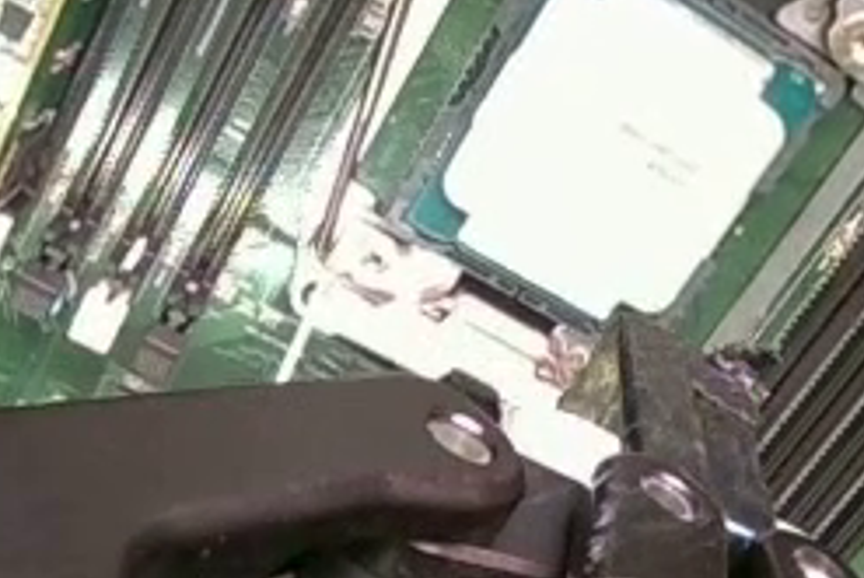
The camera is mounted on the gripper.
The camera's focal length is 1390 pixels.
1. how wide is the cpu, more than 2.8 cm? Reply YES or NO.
YES
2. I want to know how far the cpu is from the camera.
~21.1 cm
